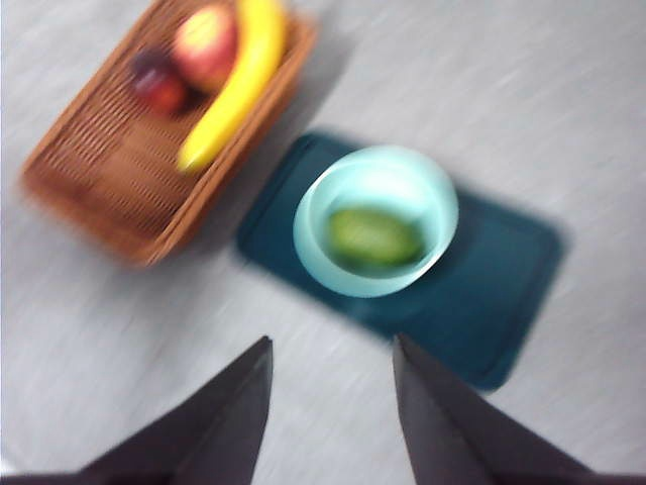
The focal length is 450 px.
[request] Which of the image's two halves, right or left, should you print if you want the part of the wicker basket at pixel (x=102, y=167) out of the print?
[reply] right
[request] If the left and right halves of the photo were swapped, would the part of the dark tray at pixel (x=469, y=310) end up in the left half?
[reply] yes
